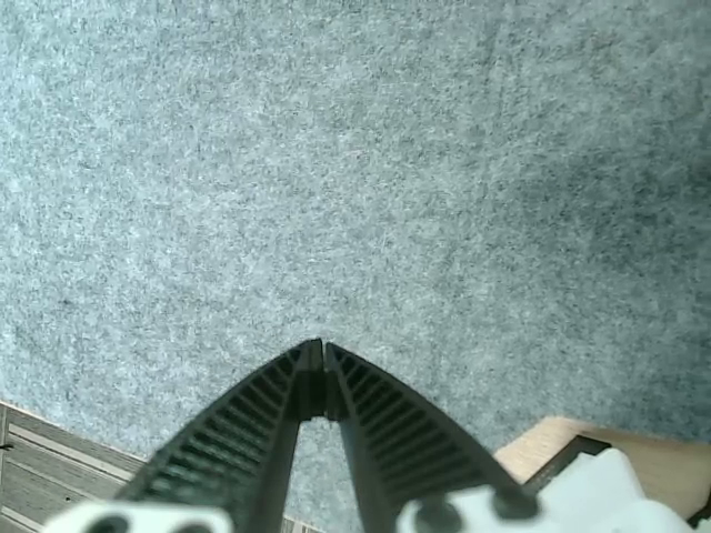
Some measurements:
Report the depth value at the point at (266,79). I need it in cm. I'd estimate 24.7 centimeters.
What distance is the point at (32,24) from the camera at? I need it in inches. Roughly 11.5 inches.
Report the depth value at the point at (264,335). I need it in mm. Depth: 257 millimeters.
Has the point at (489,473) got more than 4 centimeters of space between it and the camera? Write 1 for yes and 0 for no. 1
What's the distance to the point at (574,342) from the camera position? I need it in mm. Depth: 208 millimeters.
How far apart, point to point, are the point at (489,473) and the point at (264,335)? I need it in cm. Looks like 18.7 centimeters.
